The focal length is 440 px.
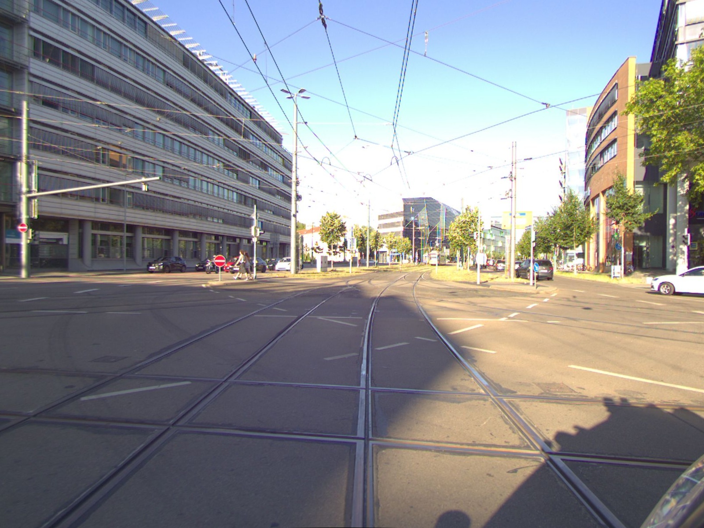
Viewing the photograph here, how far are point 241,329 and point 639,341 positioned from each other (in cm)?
760

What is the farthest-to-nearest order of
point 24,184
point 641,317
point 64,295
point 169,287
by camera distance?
point 24,184 → point 169,287 → point 64,295 → point 641,317

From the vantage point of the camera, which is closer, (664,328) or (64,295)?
(664,328)

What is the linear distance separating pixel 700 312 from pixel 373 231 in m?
55.3

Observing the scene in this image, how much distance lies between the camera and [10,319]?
32.3 ft

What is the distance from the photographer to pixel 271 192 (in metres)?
78.2

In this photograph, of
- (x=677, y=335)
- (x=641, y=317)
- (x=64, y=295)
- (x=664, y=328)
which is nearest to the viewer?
(x=677, y=335)

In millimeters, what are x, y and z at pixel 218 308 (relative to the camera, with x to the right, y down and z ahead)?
(-3815, 1222, 12477)

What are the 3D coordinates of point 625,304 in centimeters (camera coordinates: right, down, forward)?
(917, 130, 1481)

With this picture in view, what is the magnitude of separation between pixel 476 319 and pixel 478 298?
5.58 metres

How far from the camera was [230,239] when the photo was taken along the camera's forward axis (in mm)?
63807

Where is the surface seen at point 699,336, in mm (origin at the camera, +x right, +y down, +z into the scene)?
(6809, 1368, 8679)

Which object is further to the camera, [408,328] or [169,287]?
[169,287]

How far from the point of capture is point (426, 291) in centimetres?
1922

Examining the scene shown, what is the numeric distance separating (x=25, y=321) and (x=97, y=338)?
10.9ft

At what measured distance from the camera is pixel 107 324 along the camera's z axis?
9.26 m

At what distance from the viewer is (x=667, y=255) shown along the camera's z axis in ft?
161

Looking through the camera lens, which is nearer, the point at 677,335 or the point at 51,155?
the point at 677,335

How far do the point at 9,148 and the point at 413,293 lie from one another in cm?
3274

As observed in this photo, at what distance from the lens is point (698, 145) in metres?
30.3

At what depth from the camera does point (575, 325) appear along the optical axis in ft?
32.6

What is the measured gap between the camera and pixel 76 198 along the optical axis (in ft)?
116

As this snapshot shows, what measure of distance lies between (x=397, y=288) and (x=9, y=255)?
30.6 metres
